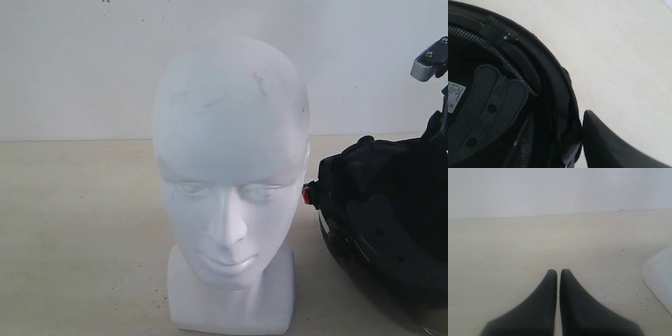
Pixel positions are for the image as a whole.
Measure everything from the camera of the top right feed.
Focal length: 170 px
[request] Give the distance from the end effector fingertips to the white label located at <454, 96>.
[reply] 172mm.
